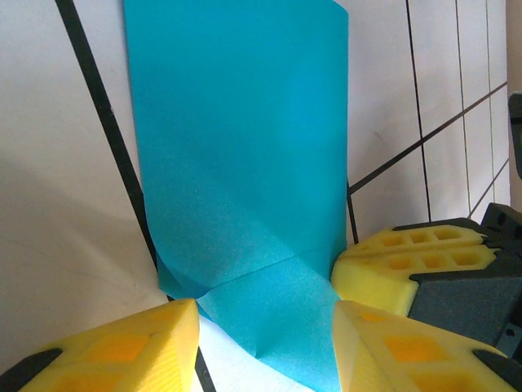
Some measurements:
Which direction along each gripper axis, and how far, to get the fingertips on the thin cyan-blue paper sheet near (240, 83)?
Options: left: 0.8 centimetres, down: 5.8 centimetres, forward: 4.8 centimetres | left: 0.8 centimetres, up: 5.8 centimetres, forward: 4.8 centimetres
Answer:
left: 0.8 centimetres, up: 5.8 centimetres, forward: 4.8 centimetres
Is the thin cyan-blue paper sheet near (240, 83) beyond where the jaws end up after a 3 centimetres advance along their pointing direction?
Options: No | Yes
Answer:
Yes
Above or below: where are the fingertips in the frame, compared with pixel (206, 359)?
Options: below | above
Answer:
above
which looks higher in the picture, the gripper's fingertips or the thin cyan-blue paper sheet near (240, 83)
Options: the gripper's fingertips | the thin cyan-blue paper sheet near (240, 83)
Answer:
the thin cyan-blue paper sheet near (240, 83)
